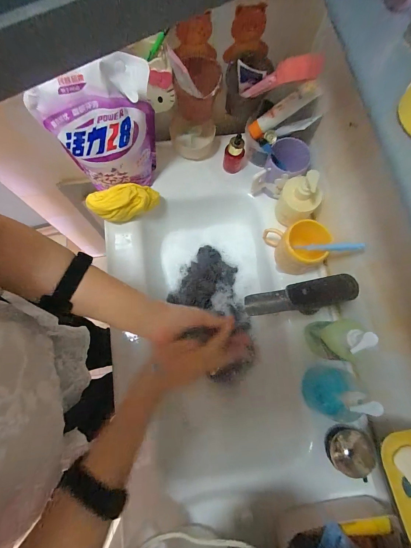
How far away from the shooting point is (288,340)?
61.1 cm

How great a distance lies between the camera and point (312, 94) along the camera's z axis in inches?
20.13

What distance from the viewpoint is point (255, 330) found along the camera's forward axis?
641 millimetres

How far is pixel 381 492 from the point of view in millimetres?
473

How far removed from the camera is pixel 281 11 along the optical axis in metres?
0.46

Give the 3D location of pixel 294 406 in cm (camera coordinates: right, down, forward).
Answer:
(19.4, 28.7, 56.2)

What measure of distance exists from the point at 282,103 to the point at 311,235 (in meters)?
0.29

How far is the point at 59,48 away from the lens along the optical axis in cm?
23.7

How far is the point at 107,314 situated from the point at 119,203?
0.28 meters

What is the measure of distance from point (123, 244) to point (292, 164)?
417 millimetres

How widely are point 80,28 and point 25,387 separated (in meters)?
0.34

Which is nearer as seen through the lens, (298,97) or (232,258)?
(298,97)

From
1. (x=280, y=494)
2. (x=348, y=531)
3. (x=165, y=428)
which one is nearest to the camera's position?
(x=348, y=531)

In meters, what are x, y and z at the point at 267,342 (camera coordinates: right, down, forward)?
(0.151, 0.167, 0.629)

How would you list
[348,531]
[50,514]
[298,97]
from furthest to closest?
[298,97] > [348,531] > [50,514]

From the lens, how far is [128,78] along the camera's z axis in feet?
1.36

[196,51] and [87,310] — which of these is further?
[196,51]

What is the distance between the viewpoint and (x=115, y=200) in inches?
21.19

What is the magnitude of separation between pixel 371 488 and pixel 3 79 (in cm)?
78.8

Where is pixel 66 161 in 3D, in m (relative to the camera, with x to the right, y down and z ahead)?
(-0.389, -0.314, 0.724)

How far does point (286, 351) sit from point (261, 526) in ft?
1.04

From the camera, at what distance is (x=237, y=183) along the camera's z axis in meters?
0.63

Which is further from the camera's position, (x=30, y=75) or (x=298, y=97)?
(x=298, y=97)
